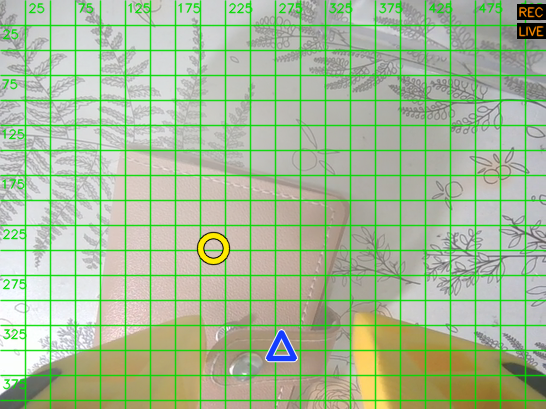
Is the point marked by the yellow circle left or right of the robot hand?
Left for the point marked by the yellow circle.
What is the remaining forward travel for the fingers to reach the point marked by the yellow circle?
Close to 1.9 cm.
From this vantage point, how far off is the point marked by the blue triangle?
It's 10.0 cm away.
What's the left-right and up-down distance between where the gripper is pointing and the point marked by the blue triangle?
You'd go 0.1 cm to the right and 0.9 cm down.
